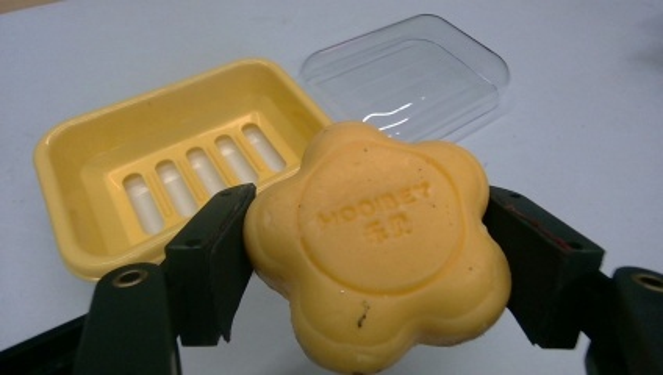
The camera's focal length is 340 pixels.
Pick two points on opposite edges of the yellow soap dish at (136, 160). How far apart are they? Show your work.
Physical size ≈ 12.8 cm
Opposite edges: (50, 212), (326, 116)
Size in pixels = √((326 − 50)² + (212 − 116)²) = 292 px
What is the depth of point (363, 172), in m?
0.071
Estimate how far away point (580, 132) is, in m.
0.229
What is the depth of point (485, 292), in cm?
6.5
